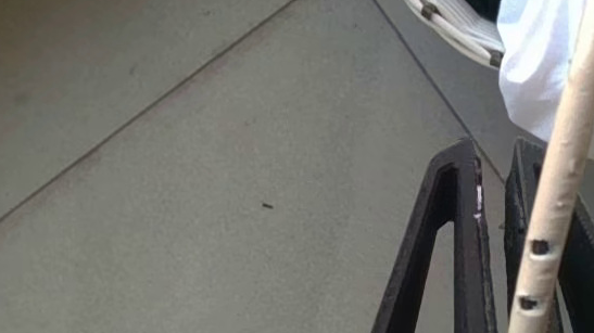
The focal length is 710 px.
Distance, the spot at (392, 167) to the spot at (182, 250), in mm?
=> 240 mm
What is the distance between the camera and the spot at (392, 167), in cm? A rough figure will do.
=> 74 cm
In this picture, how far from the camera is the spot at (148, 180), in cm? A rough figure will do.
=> 78 cm
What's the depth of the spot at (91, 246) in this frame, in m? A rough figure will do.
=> 0.80 m
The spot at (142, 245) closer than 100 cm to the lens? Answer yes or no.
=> yes
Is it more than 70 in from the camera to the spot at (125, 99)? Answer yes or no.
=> no
